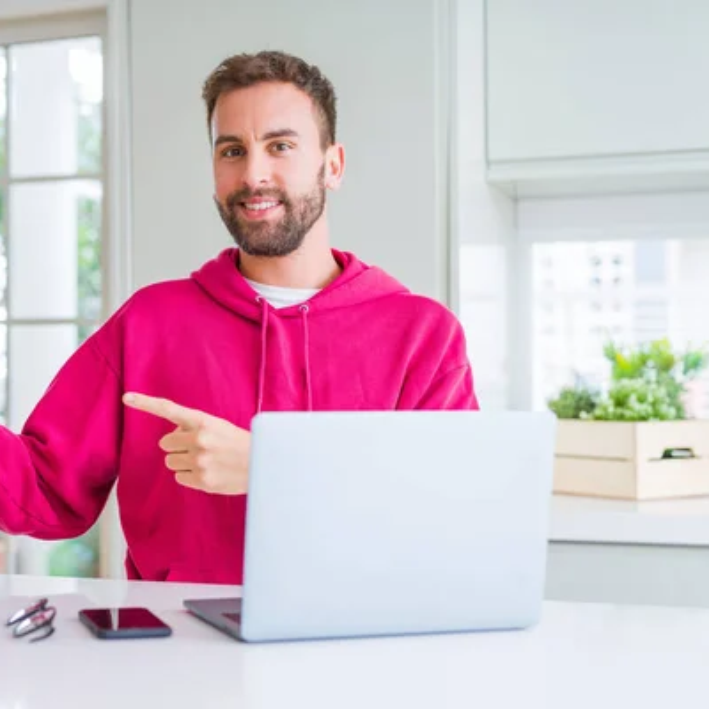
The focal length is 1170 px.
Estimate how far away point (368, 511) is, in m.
1.185
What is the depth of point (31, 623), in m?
1.229
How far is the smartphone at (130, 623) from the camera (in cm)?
122.9
